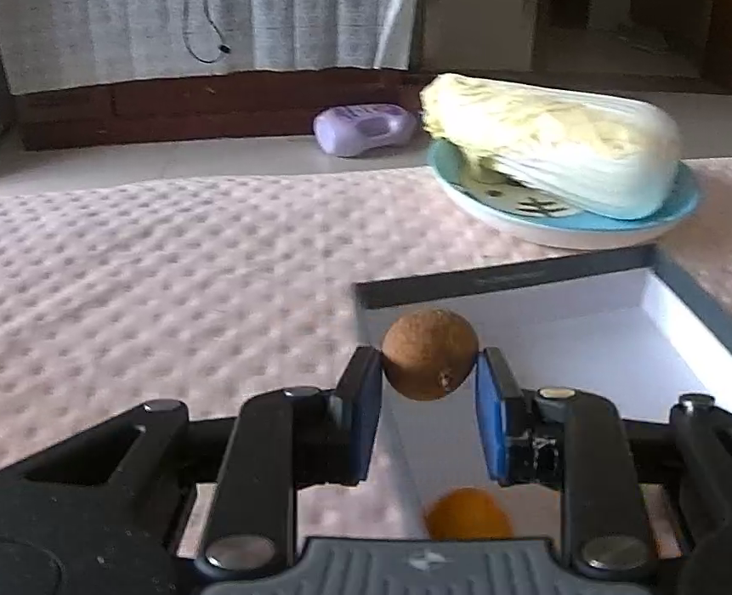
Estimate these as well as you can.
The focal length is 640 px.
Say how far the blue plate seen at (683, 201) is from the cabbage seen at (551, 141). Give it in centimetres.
10.6 cm.

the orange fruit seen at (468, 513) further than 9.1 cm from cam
Yes.

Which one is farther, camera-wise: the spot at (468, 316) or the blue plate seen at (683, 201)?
The blue plate seen at (683, 201).

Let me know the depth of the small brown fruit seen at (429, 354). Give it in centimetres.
15.5 cm.

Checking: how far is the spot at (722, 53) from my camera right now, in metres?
2.244 m.

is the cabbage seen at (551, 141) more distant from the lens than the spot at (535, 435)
Yes.

